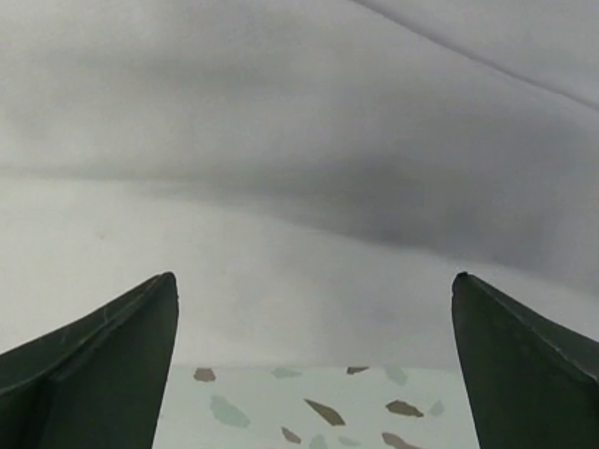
Question: The point at (7,338) is how far from the camera? Answer in millimetres. Tell me briefly.
Answer: I'd say 253 mm.

Question: quick check: the point at (179,442) or the white cloth at (308,80) closer to cam? Tell me briefly.
Answer: Going with the white cloth at (308,80).

Question: How far away from the viewer does the point at (365,3) sit? Answer in millimetres. Tell me briefly.
Answer: Looks like 133 mm.

